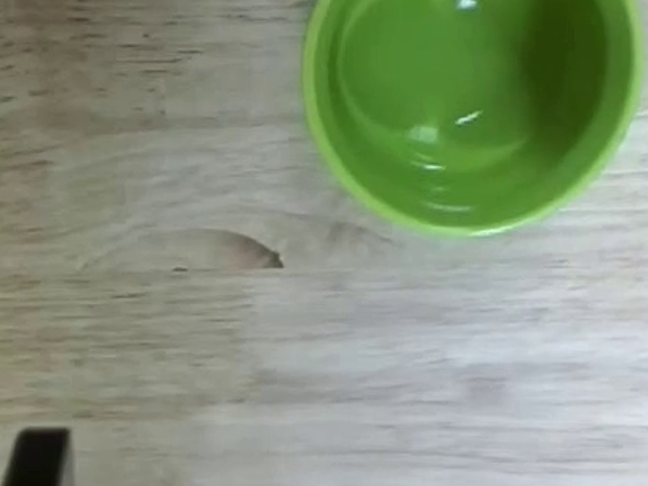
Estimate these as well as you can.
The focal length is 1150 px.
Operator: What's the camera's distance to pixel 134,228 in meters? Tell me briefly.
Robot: The depth at pixel 134,228 is 0.416 metres.
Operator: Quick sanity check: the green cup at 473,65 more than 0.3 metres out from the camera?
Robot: Yep
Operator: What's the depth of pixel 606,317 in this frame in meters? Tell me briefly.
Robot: Pixel 606,317 has a depth from the camera of 0.414 metres.
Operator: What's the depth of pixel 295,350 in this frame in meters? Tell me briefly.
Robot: In camera coordinates, pixel 295,350 has a depth of 0.422 metres.
